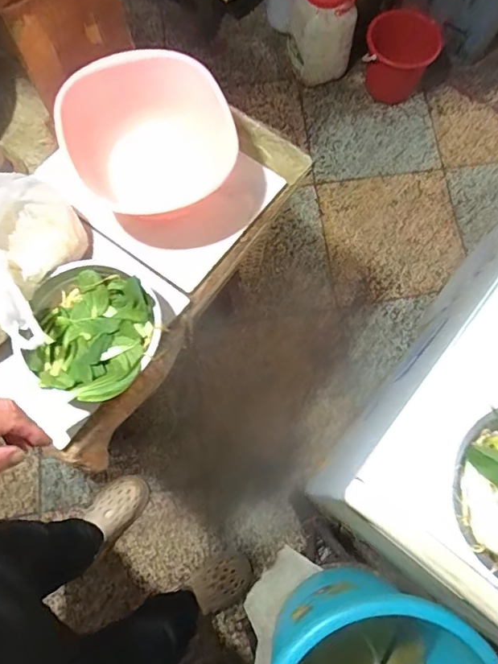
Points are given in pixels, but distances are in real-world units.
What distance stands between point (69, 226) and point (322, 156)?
1.094 m

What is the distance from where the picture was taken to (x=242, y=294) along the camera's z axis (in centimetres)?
142.6

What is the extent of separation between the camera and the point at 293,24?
4.718 feet

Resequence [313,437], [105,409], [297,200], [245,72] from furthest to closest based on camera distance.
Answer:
[245,72] → [297,200] → [313,437] → [105,409]

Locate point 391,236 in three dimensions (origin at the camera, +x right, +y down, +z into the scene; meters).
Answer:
(0.448, -0.298, 1.480)

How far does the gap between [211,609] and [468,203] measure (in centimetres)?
140.2

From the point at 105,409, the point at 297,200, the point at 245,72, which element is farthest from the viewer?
the point at 245,72

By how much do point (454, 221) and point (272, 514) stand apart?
1.052m

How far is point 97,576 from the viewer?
1.211m

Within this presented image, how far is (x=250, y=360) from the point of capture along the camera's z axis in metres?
1.417

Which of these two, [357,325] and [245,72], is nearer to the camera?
[357,325]

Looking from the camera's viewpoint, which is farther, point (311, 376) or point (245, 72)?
point (245, 72)

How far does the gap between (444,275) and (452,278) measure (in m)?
0.026

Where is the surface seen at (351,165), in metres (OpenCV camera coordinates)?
(0.333, -0.536, 1.549)

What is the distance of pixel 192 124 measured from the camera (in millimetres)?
672

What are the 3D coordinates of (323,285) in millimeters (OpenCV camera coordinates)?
(231, -141, 1448)

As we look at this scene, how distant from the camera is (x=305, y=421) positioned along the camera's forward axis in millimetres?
1360

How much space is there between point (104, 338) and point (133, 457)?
2.531ft

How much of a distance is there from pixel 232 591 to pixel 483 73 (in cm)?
182.3

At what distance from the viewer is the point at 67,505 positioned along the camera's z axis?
127.2 centimetres

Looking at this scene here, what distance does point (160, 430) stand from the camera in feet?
4.404

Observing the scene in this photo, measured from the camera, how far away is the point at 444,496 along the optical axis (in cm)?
52.7

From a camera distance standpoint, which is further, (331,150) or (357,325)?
(331,150)
